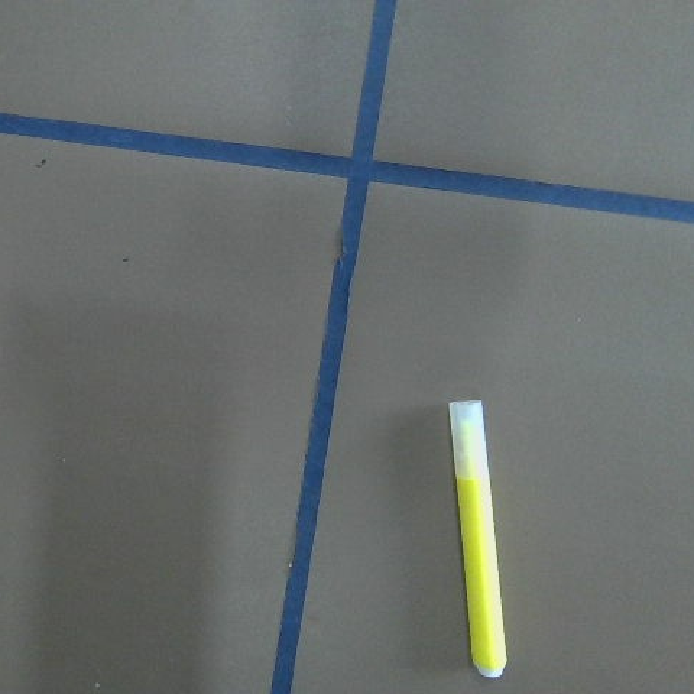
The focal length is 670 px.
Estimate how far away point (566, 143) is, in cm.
32.5
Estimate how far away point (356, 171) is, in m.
0.331
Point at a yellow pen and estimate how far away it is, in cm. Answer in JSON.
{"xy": [467, 415], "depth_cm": 32.8}
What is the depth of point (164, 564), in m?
0.339
